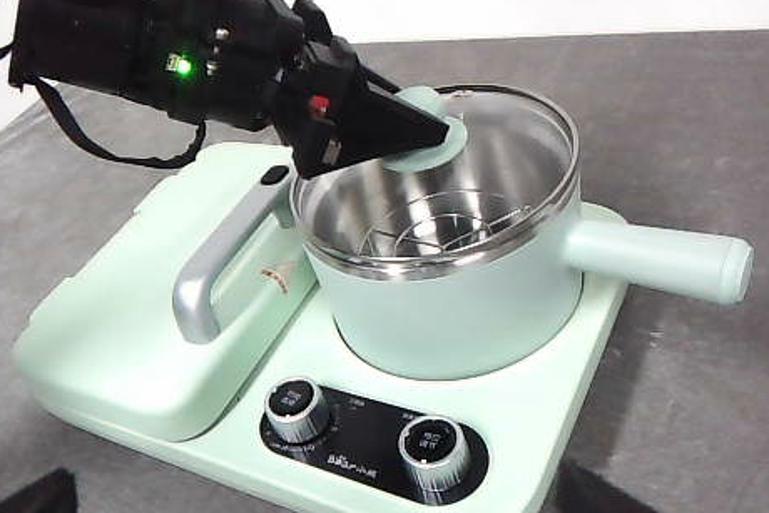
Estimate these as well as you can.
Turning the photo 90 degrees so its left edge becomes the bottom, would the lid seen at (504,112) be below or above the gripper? Above.
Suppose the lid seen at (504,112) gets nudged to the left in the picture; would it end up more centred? Yes.
